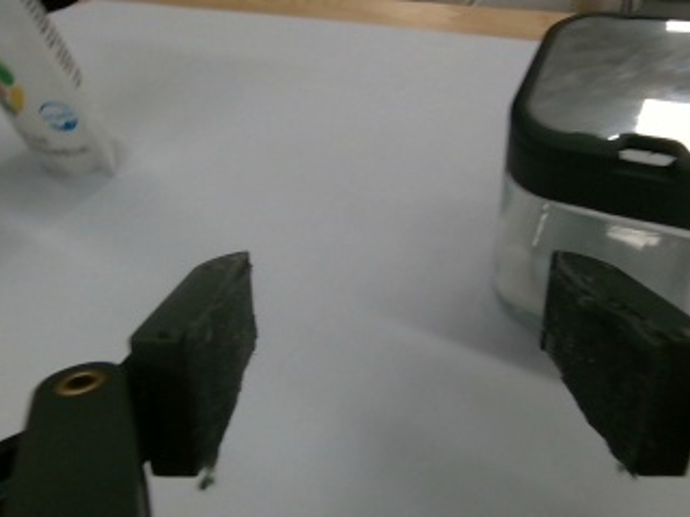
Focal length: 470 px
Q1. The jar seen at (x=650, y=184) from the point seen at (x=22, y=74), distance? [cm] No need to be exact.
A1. The distance separating the jar seen at (x=650, y=184) and the point seen at (x=22, y=74) is roughly 28 cm.

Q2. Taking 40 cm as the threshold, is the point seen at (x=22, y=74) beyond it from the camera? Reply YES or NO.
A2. NO

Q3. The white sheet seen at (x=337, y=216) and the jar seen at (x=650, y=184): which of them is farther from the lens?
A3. Of the white sheet seen at (x=337, y=216) and the jar seen at (x=650, y=184), the one sitting further away is the white sheet.

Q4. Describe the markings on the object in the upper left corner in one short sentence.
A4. It is white with a round blue mark, green and yellow-orange shapes, and a line of dark print.

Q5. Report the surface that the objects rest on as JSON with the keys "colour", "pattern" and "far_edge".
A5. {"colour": "white or pale grey", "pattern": "plain", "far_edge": "light brown, wood-like strip"}

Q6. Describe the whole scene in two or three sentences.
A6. Two dark, worn gripper fingers reach in from the lower left and lower right over a plain pale surface. A clear container with a black-rimmed lid stands at the right, and part of a white tube-like package with colourful markings shows at the upper left. The middle of the surface between them is empty.

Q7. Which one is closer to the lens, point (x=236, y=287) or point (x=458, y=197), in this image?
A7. Out of point (x=236, y=287) and point (x=458, y=197), closest to the camera is point (x=236, y=287).

